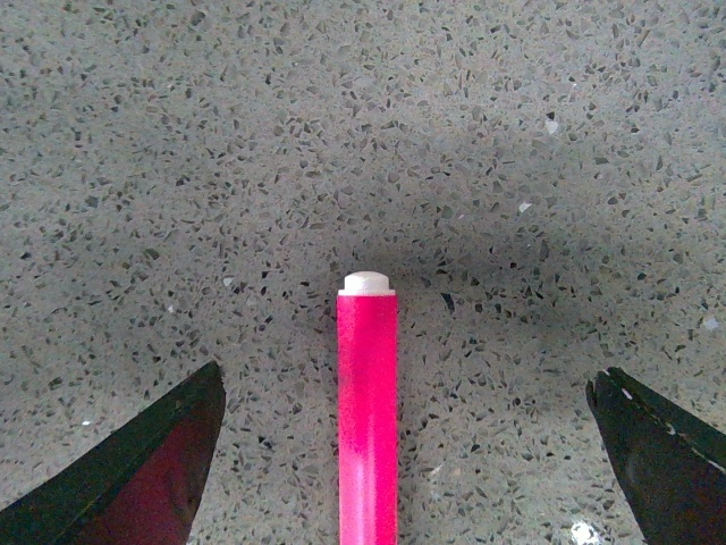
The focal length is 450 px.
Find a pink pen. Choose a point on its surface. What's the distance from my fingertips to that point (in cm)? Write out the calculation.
Where the fingertips would meet: at (399, 379), depth: about 10.0 cm
Pink pen: at (366, 301), depth: about 11.3 cm
Ahead = object depth - fingertip depth = 11.3 - 10.0 = 1.3 cm
Right of the fingertips: about -0.7 cm
Down from the fingertips: about -1.7 cm
Total distance = sqrt(ahead^2 + right^2 + down^2) = sqrt(1.3^2 + (-0.7)^2 + (-1.7)^2) = 2.3 cm
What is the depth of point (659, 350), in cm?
12.1
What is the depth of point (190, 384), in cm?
8.9
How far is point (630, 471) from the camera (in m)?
0.09
